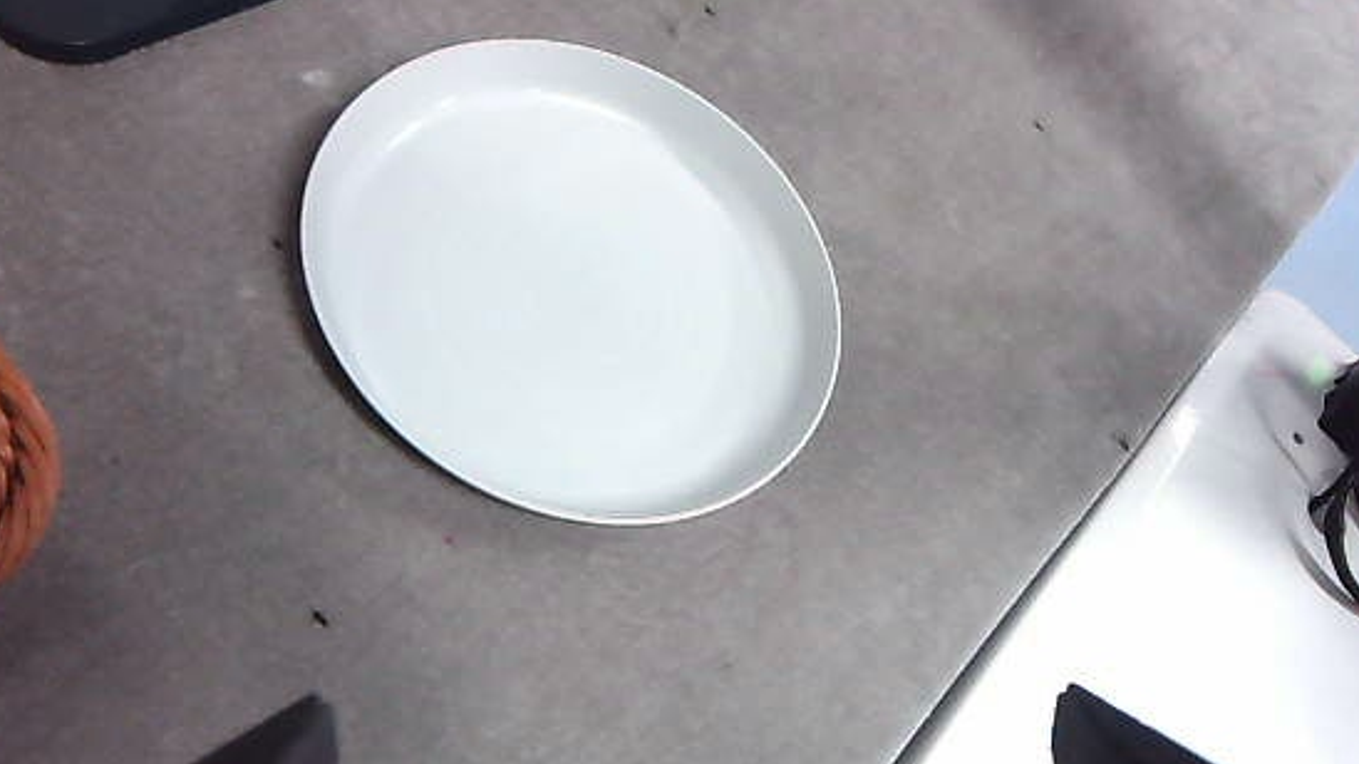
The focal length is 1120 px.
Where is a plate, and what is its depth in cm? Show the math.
Position in the image: (569, 276)
Endpoints: (315, 155), (823, 409)
Apparent size = √((823 - 315)² + (409 - 155)²) = 568 px
Physical size ≈ 18.8 cm
Distance from the camera = focal length × physical size / apparent size = 1120 × 18.8 / 568 = 37.1 cm
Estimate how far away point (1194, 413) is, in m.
0.49
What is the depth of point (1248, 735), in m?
0.43
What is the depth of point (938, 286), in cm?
46.4
